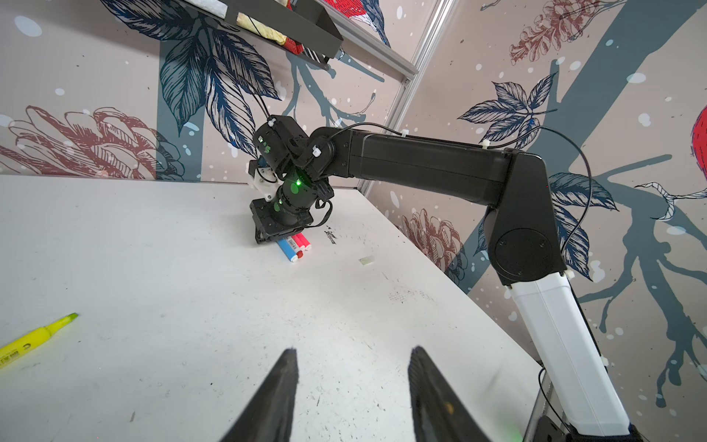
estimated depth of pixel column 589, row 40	0.514 m
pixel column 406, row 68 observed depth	0.761 m
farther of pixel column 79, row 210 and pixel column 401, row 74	pixel column 401, row 74
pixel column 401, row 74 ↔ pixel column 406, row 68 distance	0.052 m
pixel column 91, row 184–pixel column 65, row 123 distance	0.103 m
